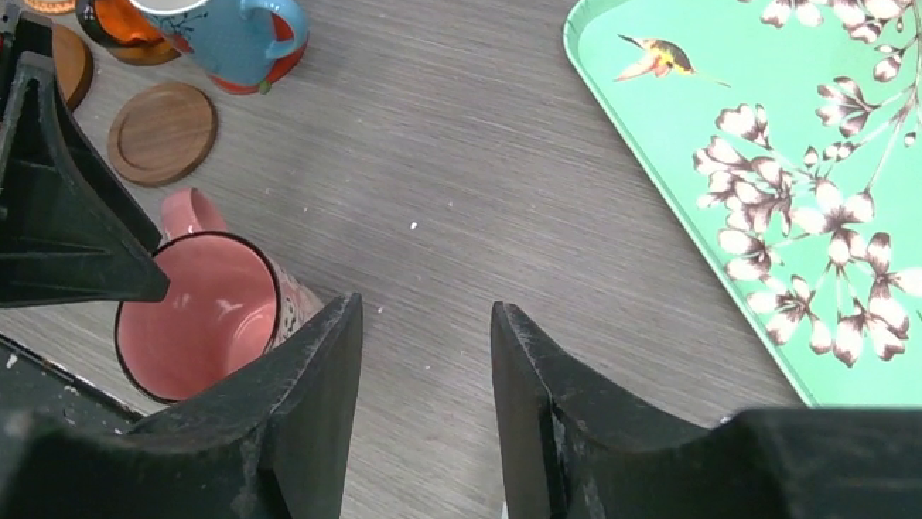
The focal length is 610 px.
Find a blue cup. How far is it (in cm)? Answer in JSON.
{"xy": [232, 21], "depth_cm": 40.2}
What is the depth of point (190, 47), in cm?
41.2
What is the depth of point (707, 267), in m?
0.379
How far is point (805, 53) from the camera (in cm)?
41.3
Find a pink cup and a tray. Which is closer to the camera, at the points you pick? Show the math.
Pink cup: at (236, 304), depth: about 35.1 cm
Tray: at (798, 125), depth: about 39.6 cm
Comparison: 35.1 < 39.6
Closer to the camera: pink cup
